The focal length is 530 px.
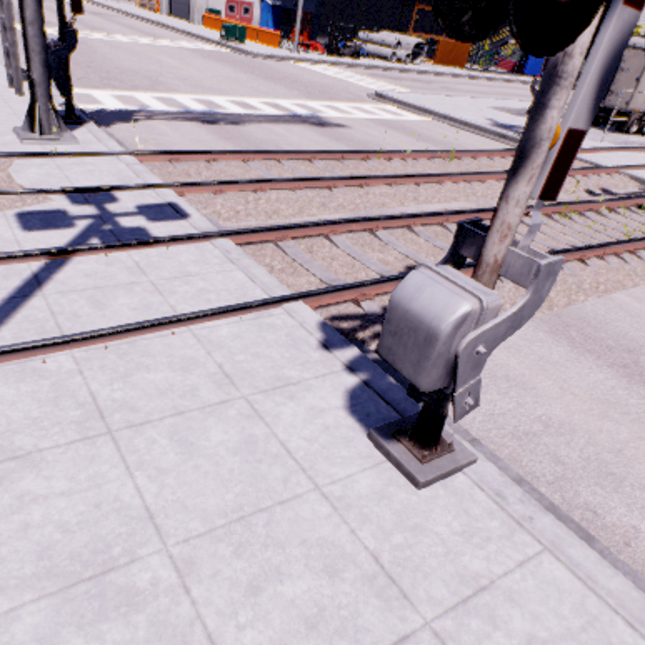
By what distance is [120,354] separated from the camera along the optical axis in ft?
17.1

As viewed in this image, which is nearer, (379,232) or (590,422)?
(590,422)

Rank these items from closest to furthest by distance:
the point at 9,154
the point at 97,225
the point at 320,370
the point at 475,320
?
the point at 475,320 < the point at 320,370 < the point at 97,225 < the point at 9,154

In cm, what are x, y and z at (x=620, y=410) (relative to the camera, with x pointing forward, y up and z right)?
(637, -105, 346)

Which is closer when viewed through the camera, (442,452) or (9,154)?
(442,452)

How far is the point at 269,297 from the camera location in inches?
267

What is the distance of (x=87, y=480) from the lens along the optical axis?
3.79 metres

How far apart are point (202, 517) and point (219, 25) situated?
168ft

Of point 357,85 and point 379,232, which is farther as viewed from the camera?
point 357,85

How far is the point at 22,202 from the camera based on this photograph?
8.06 meters

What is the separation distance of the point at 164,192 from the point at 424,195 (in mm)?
6200

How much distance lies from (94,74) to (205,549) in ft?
72.2

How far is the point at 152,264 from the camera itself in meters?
7.04

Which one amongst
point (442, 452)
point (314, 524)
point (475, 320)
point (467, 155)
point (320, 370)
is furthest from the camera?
point (467, 155)

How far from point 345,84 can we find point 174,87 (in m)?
12.2

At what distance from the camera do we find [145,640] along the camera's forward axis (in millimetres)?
2889

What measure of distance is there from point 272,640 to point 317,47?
158ft

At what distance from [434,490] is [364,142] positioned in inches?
584

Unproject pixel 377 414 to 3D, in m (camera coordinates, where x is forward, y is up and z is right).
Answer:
(5.09, -0.89, 0.52)

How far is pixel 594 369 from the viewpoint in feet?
23.4

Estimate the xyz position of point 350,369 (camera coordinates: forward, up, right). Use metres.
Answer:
(5.66, -0.51, 0.29)

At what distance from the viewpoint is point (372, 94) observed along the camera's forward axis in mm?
27584

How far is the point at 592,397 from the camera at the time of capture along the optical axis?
652 cm
